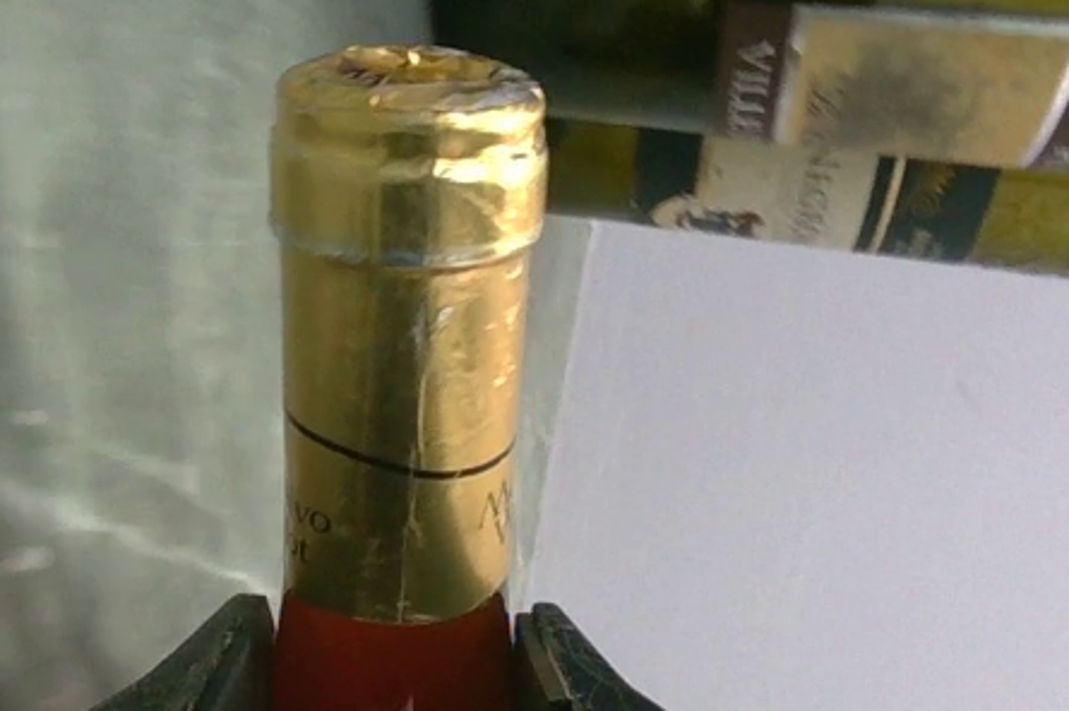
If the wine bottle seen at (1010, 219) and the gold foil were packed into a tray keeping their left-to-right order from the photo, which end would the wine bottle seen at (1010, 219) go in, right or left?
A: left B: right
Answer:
B
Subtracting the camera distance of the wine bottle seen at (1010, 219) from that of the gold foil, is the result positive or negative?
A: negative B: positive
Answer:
A
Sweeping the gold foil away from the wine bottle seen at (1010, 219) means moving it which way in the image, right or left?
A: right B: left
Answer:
B
